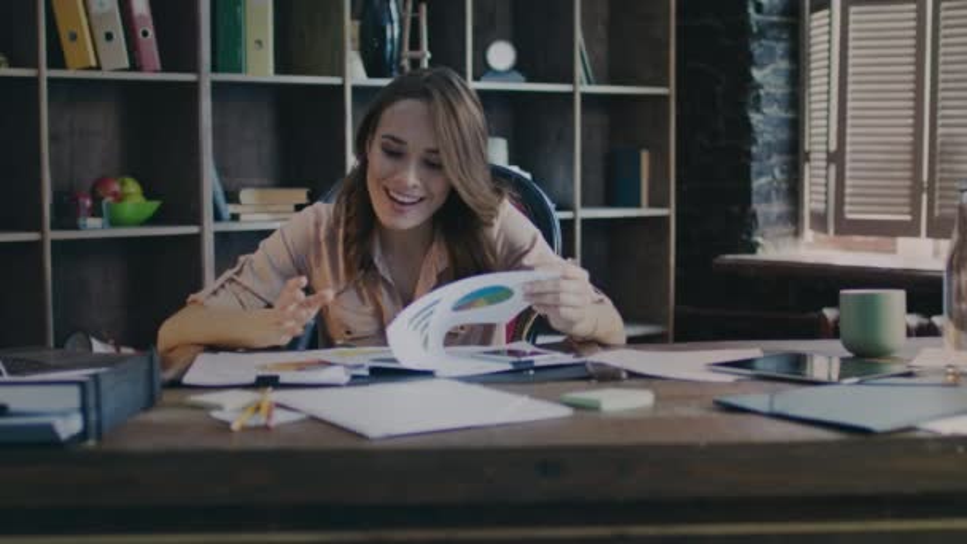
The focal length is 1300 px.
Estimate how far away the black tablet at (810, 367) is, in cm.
190.5
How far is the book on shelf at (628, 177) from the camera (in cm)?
469.9
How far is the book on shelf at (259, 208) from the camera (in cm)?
393.8
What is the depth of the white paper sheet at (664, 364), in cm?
199.6
